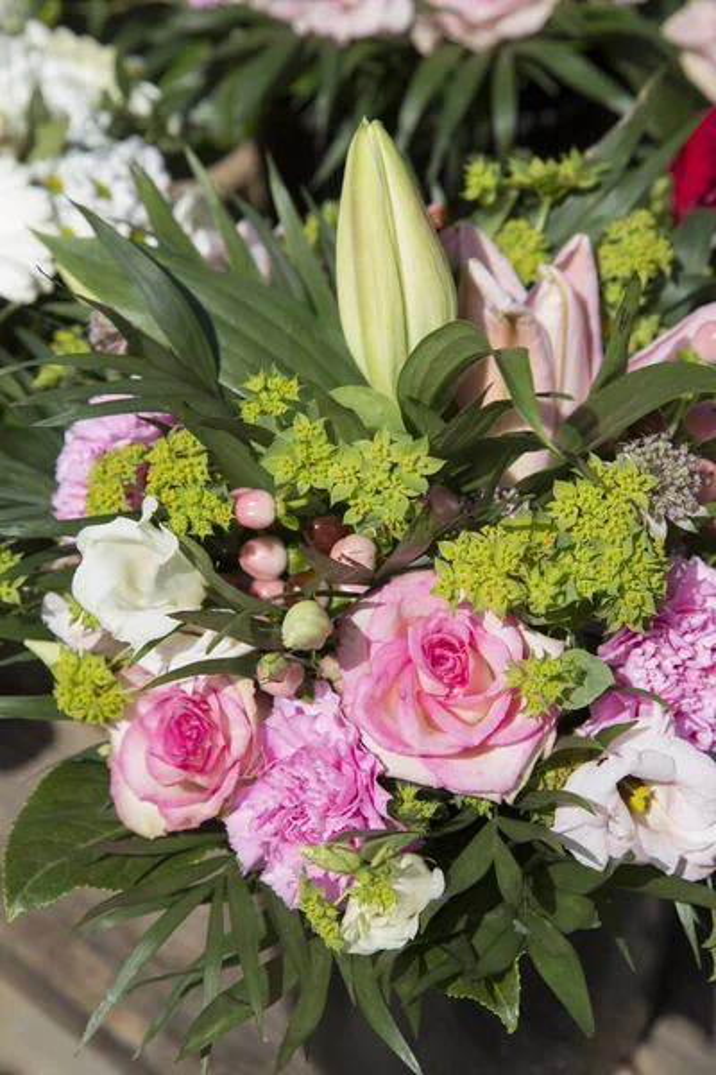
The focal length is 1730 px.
The cluster of small green buds at 566,554 from point 392,697, distance?
a: 38.6 cm b: 12.1 cm c: 6.8 cm d: 21.6 cm
Answer: c
The narrow green leaf at 246,939 from the ruffled pink carnation at 305,794, distance?
a: 18.9 cm b: 10.0 cm c: 5.3 cm
Answer: c
Point 541,319 from point 450,839, distance?
a: 9.7 cm b: 17.1 cm
Answer: b
what is distance of the cluster of small green buds at 566,554 to the camera
a: 50.8 cm b: 31.8 cm
Answer: a
What's the camera depth reading for the narrow green leaf at 246,939?
a: 18.7 cm b: 53.7 cm c: 31.7 cm
Answer: b
Estimate how far from the lens the ruffled pink carnation at 305,794 is.
a: 52.2 cm b: 111.1 cm c: 236.1 cm d: 501.8 cm
Answer: a
Estimate depth: point 392,697.
a: 30.8 cm b: 52.0 cm
Answer: b
